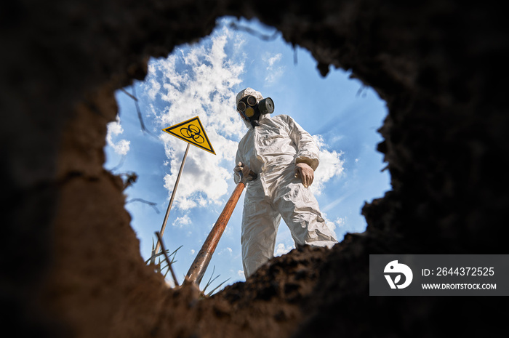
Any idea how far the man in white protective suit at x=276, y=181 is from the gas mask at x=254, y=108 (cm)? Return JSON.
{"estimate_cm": 73.7}
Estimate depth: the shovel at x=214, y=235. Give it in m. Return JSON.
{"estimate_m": 1.730}
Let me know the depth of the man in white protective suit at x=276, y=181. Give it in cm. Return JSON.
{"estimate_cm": 176.6}
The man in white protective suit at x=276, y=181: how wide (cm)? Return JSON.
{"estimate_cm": 50.4}
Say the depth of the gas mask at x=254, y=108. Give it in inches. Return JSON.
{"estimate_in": 87.3}
